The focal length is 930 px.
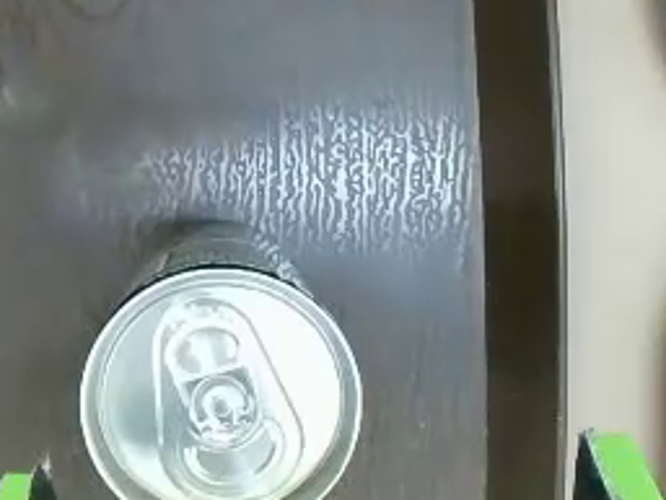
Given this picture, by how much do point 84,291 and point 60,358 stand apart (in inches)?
0.90

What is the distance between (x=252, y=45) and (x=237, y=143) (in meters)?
0.03

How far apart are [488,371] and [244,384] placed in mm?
147

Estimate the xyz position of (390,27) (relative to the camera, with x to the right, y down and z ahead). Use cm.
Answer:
(1.8, -6.8, 28.1)

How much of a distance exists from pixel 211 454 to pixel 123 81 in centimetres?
14.3

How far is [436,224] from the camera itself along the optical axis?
291 mm

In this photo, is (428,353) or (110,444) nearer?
(110,444)

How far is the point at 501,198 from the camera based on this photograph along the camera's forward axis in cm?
28.9

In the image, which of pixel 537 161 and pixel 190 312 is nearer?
pixel 190 312

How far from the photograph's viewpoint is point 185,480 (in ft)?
0.56

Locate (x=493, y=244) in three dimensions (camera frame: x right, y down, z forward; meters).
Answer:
(0.051, -0.002, 0.292)

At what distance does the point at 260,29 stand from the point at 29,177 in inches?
3.29

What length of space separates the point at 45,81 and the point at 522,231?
6.04 inches

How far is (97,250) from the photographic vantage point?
27.9 centimetres

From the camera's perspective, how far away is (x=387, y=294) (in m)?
0.29

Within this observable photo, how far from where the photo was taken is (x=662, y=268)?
0.999 ft

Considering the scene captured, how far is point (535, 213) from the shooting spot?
0.920 ft

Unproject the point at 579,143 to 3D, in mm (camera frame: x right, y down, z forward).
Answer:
(80, -34, 295)

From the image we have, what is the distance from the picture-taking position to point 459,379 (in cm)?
29.8

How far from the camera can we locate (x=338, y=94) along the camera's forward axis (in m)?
0.28
